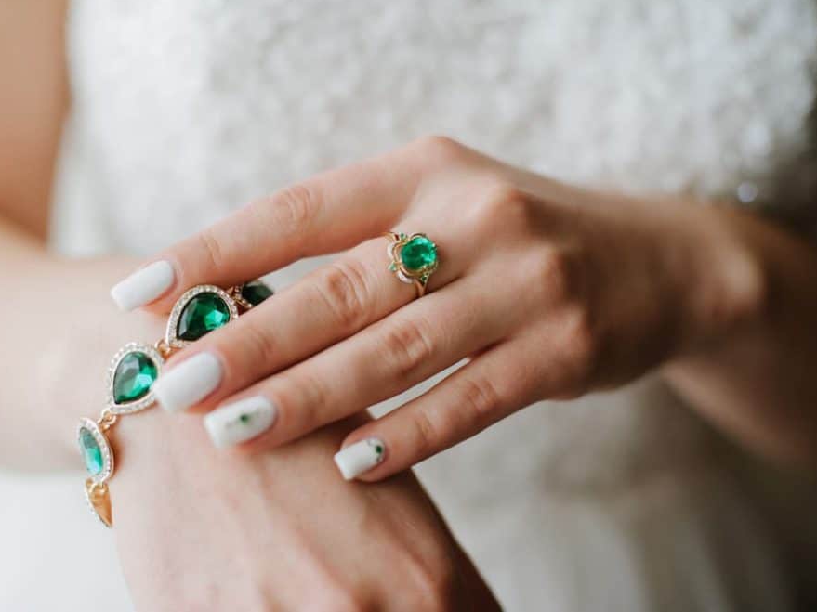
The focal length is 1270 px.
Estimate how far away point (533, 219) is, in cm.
30.4
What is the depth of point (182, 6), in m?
0.36
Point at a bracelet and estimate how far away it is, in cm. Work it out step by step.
Pixel: (145, 373)
Endpoints: (85, 497), (253, 280)
Apparent span = √((253 − 85)² + (497 − 280)²) = 274 px
True span ≈ 6.2 cm
Depth = focal length × true span ÷ apparent span = 1270 × 6.2 ÷ 274 = 28.7 cm
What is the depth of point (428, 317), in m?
0.29
